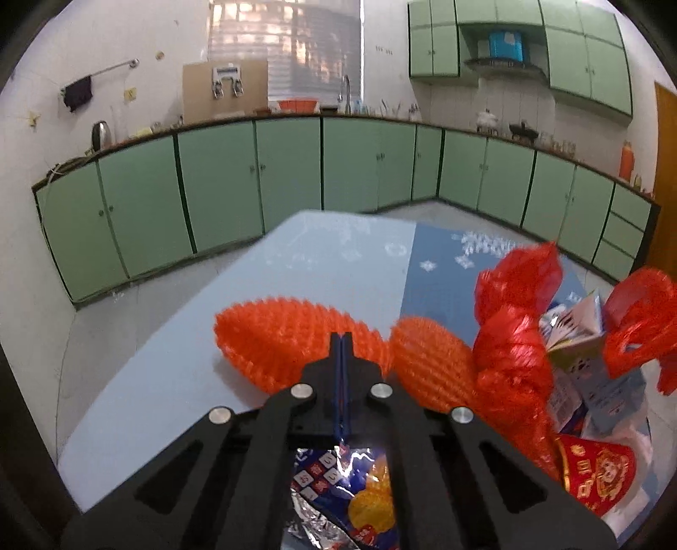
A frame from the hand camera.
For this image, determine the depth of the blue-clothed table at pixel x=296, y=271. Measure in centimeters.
32 cm
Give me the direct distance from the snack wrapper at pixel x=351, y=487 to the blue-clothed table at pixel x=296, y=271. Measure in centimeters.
25 cm
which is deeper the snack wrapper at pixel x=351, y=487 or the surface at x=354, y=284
The surface at x=354, y=284
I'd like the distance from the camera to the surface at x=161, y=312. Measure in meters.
1.01 m
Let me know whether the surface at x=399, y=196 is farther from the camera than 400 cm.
No
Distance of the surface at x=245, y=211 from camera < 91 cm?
No
